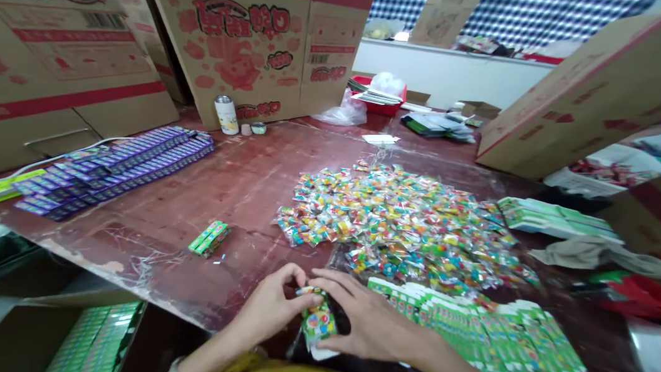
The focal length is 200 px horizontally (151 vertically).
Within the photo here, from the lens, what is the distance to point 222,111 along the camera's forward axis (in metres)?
0.683

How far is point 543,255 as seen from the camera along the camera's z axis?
0.595 meters

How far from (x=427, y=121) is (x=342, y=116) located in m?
0.490

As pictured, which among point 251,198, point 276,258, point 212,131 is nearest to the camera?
point 276,258

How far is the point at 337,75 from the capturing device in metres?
0.922

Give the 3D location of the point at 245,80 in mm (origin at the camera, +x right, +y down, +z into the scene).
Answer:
(-326, -535, 690)

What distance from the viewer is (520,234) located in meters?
0.661

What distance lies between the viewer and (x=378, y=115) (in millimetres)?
1198

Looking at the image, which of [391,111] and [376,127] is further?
[391,111]

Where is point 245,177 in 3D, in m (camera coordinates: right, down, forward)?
(-0.275, -0.038, 0.610)

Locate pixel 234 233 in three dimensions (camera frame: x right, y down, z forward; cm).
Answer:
(-23.5, 15.2, 47.0)

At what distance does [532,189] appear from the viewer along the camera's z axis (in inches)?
32.65

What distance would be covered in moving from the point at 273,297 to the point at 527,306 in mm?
543

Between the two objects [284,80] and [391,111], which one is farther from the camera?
[391,111]

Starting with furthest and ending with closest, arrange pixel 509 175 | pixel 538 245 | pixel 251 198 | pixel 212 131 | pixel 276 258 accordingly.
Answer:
pixel 509 175
pixel 212 131
pixel 538 245
pixel 251 198
pixel 276 258

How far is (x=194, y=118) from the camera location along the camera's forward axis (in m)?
0.920

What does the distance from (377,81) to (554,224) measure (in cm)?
128.8

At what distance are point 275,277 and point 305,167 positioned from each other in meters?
0.491

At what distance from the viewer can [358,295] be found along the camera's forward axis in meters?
0.299

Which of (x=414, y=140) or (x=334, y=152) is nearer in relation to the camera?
(x=334, y=152)

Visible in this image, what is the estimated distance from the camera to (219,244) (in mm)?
441

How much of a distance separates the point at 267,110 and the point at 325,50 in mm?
402

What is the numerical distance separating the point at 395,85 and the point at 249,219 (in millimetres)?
1462
